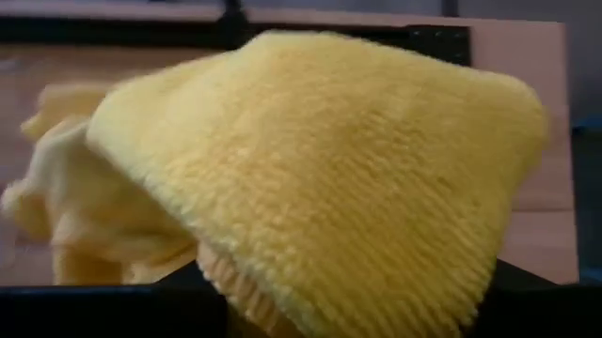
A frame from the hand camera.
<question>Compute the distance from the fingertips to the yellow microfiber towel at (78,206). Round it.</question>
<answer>14 cm.</answer>
